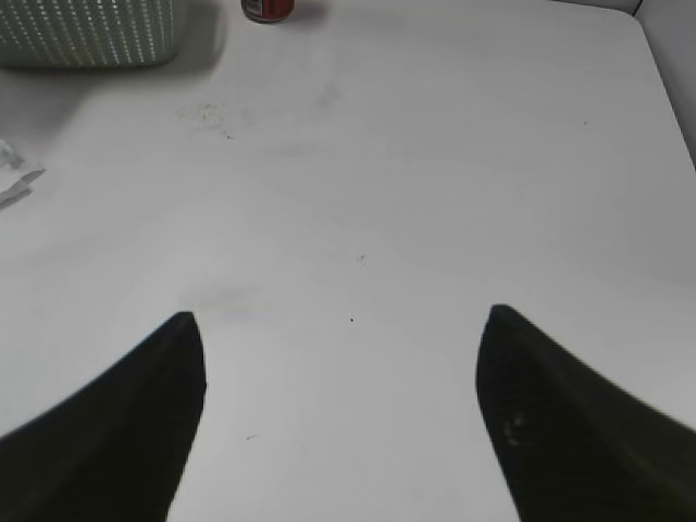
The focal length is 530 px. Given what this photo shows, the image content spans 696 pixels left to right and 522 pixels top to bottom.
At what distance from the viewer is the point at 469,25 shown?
0.573 m

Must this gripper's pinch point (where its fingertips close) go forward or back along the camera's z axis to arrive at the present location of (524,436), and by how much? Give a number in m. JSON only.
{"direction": "back", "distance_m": 0.023}

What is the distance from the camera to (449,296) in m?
0.371

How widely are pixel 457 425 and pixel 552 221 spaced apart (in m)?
0.187

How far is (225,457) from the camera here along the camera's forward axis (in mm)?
297

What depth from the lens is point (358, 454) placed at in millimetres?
304

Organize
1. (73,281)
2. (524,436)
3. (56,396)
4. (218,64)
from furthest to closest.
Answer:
(218,64) > (73,281) > (56,396) > (524,436)

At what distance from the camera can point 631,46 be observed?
0.571 metres

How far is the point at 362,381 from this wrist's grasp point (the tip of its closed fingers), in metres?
0.217

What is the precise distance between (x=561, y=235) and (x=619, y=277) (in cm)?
5.0

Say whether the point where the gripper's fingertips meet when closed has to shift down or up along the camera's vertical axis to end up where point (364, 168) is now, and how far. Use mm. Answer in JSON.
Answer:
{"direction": "up", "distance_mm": 86}

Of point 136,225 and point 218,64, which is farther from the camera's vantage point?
point 218,64

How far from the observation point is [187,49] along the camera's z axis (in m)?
0.510

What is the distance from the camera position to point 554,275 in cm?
38.8

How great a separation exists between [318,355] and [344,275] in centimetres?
6.2

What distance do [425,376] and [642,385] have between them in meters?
0.139

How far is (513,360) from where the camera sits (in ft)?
0.329

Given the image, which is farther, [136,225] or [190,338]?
[136,225]

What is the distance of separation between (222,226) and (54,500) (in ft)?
1.110

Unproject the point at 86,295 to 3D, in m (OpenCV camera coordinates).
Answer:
(-0.171, 0.035, 0.349)

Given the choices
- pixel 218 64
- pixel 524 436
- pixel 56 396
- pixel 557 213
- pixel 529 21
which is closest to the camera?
pixel 524 436

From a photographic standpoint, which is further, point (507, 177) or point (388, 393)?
point (507, 177)

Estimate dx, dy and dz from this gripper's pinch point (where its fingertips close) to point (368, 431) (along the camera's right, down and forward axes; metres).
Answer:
(0.011, 0.085, 0.191)

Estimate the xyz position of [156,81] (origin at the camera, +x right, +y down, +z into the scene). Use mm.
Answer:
(-174, -143, 480)

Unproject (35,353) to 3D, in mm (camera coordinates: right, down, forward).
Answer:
(-189, 68, 323)

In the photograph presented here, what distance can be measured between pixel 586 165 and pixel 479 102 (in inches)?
4.40

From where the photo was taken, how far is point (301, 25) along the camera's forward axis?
0.550 metres
